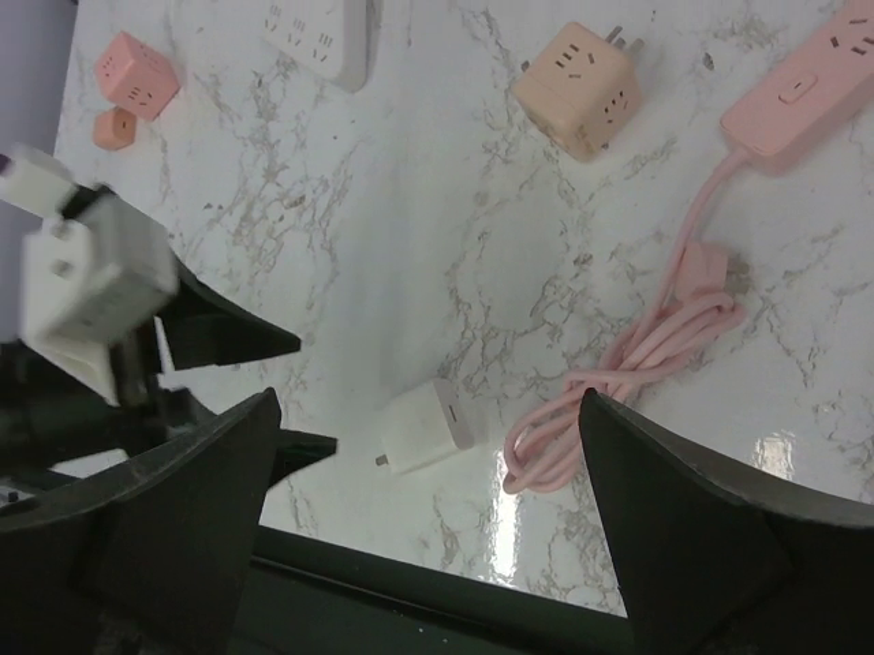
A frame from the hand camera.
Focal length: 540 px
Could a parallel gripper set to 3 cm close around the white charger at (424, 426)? no
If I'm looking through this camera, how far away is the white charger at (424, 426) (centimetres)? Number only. 37.5
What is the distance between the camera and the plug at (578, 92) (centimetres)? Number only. 32.7
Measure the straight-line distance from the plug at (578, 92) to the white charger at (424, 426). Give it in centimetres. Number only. 24.0
